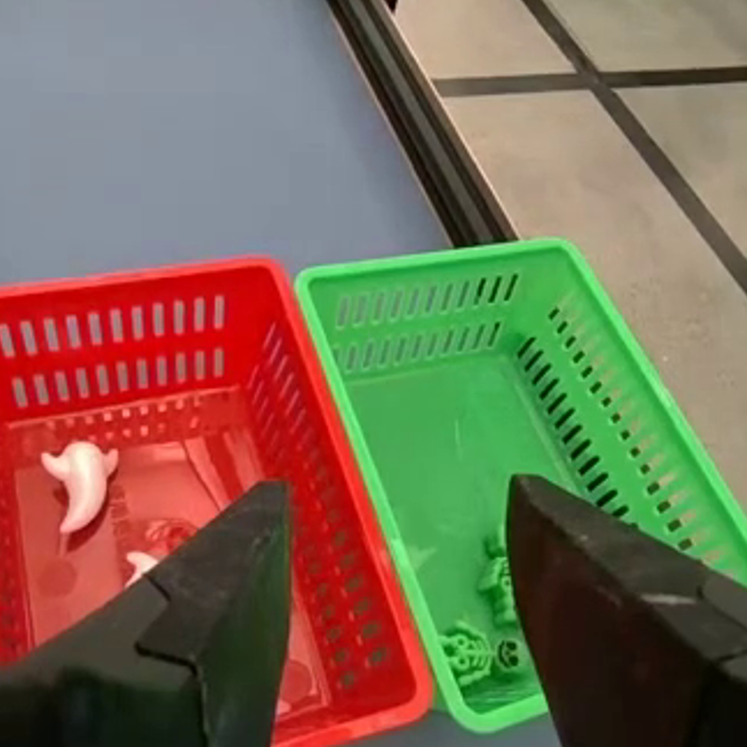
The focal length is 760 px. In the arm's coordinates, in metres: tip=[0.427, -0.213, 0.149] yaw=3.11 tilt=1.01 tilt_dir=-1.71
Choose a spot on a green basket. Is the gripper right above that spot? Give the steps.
Green basket: pixel (493, 378)
Spot straight below the gripper: (288, 721)
Offset right in the image ≈ 0.085 m
Offset up in the image ≈ 0.144 m
Image right, in the arm's axes = (cos(yaw), sin(yaw)) = (cos(3.11), sin(3.11)) = (-1.000, 0.032)
Image up, in the arm's axes = (-sin(yaw), cos(yaw)) = (-0.032, -1.000)
Move = offset right · image right + offset up · image up = 0.085 · (-1.000, 0.032) + 0.144 · (-0.032, -1.000) = (-0.090, -0.141) m
Goal = tip + move = (0.427, -0.213) + (-0.090, -0.141) = (0.337, -0.354) m
Distance to move = √((-0.090)² + (-0.141)²) = 0.167 m
Lined up (within 0.02 m)? 0.167 ≥ 0.02, so no
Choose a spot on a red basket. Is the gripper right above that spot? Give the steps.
Red basket: pixel (153, 364)
Spot straight below the gripper: (288, 721)
Offset right in the image ≈ -0.051 m
Offset up in the image ≈ 0.121 m
Image right, in the arm's axes = (cos(yaw), sin(yaw)) = (cos(3.11), sin(3.11)) = (-1.000, 0.032)
Image up, in the arm's axes = (-sin(yaw), cos(yaw)) = (-0.032, -1.000)
Move = offset right · image right + offset up · image up = -0.051 · (-1.000, 0.032) + 0.121 · (-0.032, -1.000) = (0.047, -0.123) m
Goal = tip + move = (0.427, -0.213) + (0.047, -0.123) = (0.474, -0.336) m
Distance to move = √(0.047² + (-0.123)²) = 0.132 m
Lined up (within 0.02 m)? 0.132 ≥ 0.02, so no
